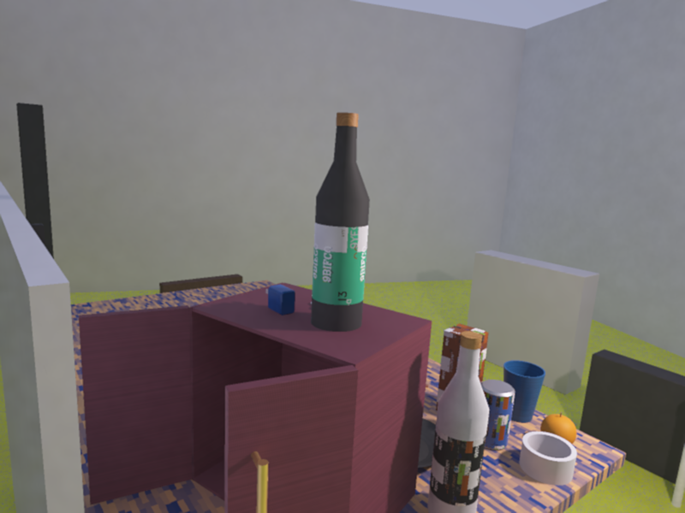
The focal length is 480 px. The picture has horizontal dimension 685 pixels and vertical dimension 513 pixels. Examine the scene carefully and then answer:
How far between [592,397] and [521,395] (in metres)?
1.338

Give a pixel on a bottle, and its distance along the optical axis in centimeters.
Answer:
(460,435), 70.1 centimeters

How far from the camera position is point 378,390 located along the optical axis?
0.629m

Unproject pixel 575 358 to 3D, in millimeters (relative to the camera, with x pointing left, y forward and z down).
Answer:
(-1250, 2554, 548)

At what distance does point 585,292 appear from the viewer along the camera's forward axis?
2469 mm

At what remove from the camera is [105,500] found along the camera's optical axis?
0.745 meters

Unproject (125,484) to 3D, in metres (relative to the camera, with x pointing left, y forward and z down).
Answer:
(0.344, 0.755, 0.361)

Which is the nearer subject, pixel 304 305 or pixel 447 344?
pixel 304 305

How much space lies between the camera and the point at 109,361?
70.5cm

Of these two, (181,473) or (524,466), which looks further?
(524,466)

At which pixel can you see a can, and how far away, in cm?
(497, 412), 91.8 cm

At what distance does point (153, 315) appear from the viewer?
0.721 meters

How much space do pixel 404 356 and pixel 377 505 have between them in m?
0.219

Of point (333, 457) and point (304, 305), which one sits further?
point (304, 305)

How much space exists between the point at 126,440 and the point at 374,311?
437 mm

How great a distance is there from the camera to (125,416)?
733mm

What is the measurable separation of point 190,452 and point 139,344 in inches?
8.47

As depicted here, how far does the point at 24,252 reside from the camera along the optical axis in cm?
34.7

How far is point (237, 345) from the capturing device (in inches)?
33.00

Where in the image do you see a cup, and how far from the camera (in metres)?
(524,387), 1.018 metres
